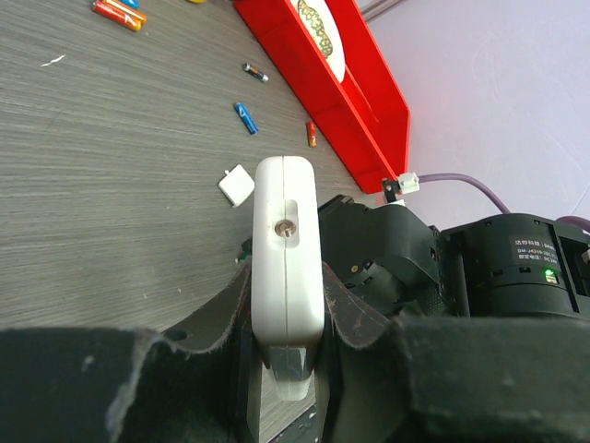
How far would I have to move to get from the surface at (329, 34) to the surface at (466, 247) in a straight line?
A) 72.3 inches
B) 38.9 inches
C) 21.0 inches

C

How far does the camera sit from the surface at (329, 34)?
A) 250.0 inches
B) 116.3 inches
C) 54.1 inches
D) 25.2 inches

D

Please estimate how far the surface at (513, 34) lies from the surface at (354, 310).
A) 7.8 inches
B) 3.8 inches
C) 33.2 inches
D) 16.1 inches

C

